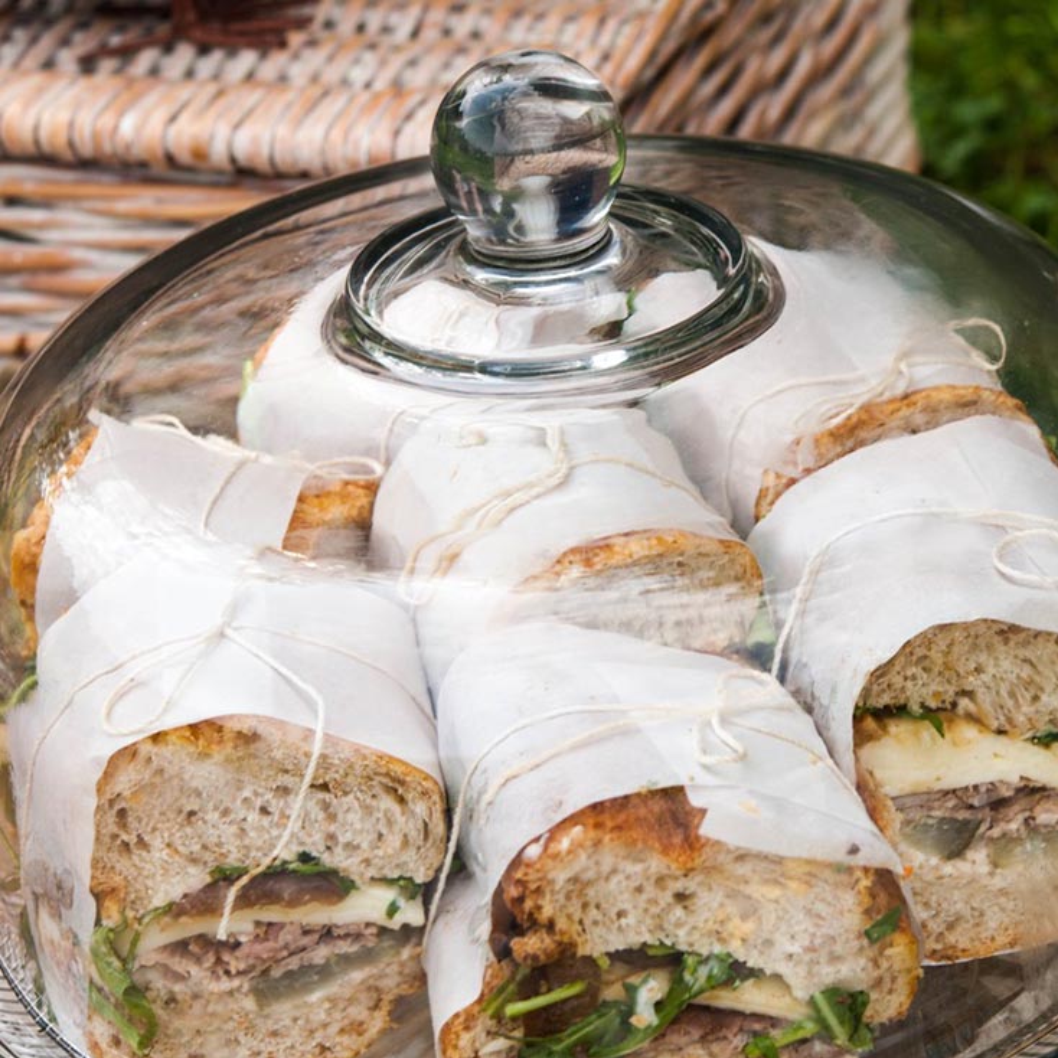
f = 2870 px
what is distance of the butcher paper wrap located at (614, 747) to the camera
[inches] Answer in a sentence. -> Seen from the camera, the butcher paper wrap located at (614, 747) lies at a depth of 23.5 inches.
From where this photo was taken, how far away is the twine string located at (627, 724) (inches)? Answer in a sentence. -> Seen from the camera, the twine string located at (627, 724) lies at a depth of 23.5 inches.
how about the sliced cheese located at (995, 763), is it farther than 40 inches from the camera
True or false? -> false
Distance of point (810, 545) from the lens (inches)? Tell me briefly. -> The z-distance from the camera to point (810, 545) is 24.6 inches.
Check whether the distance from the camera to the white paper wrapper located at (152, 694) exceeds 20 inches. True or false? -> true
Please compute the straight-line distance between the bread crust located at (682, 888) and the crusty bread roll located at (986, 678). [inches] Answer in a sentence. -> The distance of the bread crust located at (682, 888) from the crusty bread roll located at (986, 678) is about 3.2 inches.
Depth to point (428, 751), please. [inches] Tell me briefly. -> Looking through the camera, point (428, 751) is about 24.0 inches away.
